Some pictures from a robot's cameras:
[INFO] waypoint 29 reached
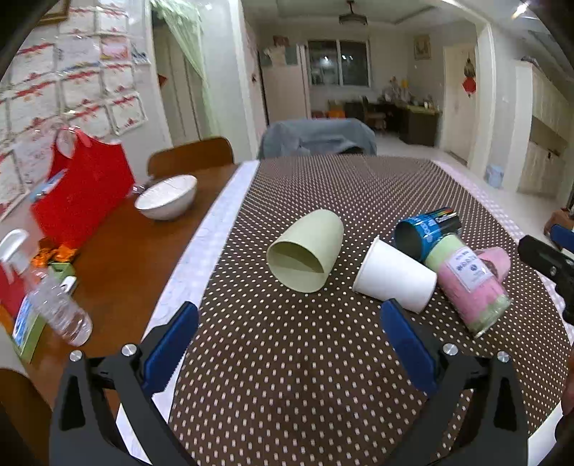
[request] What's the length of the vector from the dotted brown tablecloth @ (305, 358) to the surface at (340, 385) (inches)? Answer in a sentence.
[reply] The direct distance between the dotted brown tablecloth @ (305, 358) and the surface at (340, 385) works out to 1.9 inches.
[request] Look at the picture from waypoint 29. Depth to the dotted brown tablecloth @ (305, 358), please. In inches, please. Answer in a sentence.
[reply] From the lens, the dotted brown tablecloth @ (305, 358) is about 8.2 inches away.
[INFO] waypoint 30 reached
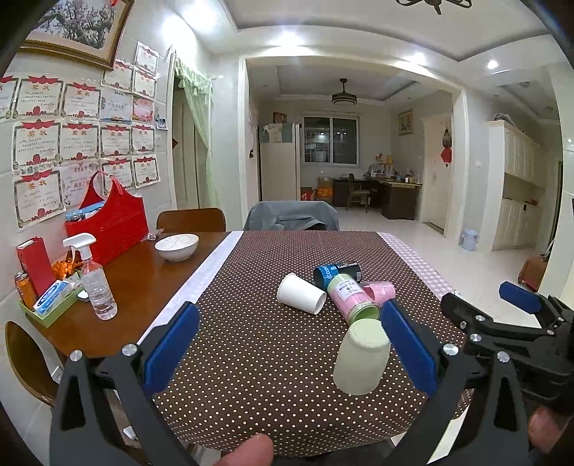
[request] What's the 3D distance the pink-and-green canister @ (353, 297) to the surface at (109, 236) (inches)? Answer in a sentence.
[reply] Measured point to point, the pink-and-green canister @ (353, 297) and the surface at (109, 236) are 35.4 inches apart.
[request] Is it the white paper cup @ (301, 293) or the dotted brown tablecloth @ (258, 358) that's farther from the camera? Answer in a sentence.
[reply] Between the white paper cup @ (301, 293) and the dotted brown tablecloth @ (258, 358), the more distant from the lens is the white paper cup.
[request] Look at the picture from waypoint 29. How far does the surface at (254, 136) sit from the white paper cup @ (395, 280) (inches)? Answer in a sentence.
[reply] The Euclidean distance from the white paper cup @ (395, 280) to the surface at (254, 136) measures 90.2 inches.
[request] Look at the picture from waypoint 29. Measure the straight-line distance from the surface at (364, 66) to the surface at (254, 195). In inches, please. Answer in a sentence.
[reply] The distance separating the surface at (364, 66) and the surface at (254, 195) is roughly 196.9 inches.
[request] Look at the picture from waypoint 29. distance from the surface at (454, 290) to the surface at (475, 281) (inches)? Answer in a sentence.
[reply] distance from the surface at (454, 290) to the surface at (475, 281) is roughly 1.2 inches
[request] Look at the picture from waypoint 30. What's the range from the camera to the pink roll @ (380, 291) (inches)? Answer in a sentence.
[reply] The estimated depth of the pink roll @ (380, 291) from the camera is 16.9 inches.
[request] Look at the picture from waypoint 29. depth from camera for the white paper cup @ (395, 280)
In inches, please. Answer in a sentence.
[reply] The estimated depth of the white paper cup @ (395, 280) from the camera is 8.5 inches.
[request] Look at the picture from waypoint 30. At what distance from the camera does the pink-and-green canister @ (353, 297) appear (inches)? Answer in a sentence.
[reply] Looking through the camera, the pink-and-green canister @ (353, 297) is about 15.8 inches away.
